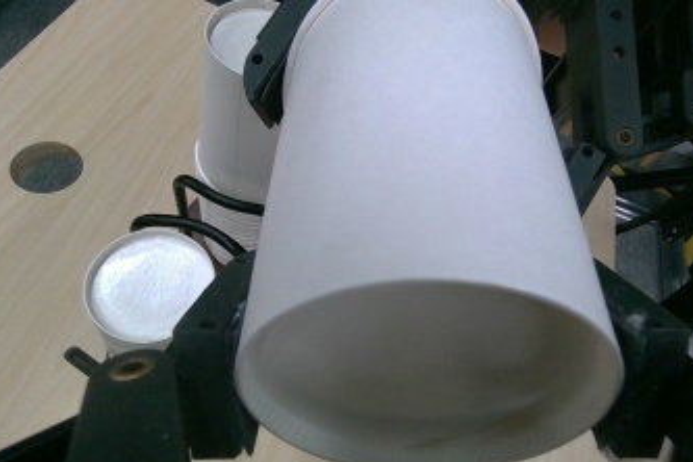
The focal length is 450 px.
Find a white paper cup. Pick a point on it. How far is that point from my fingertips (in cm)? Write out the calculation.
Where the fingertips would meet: pixel (405, 280), depth ≈ 11.4 cm
White paper cup: pixel (150, 273), depth ≈ 20.5 cm
Ahead = object depth - fingertip depth = 20.5 - 11.4 = 9.1 cm
Right of the fingertips ≈ -10.8 cm
Down from the fingertips ≈ 0.3 cm
Total distance = √(ahead² + right² + down²) = √(9.1² + (-10.8)² + 0.3²) = 14.1 cm
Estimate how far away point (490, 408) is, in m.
0.083
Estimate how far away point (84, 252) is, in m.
0.340
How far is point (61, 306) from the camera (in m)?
0.320
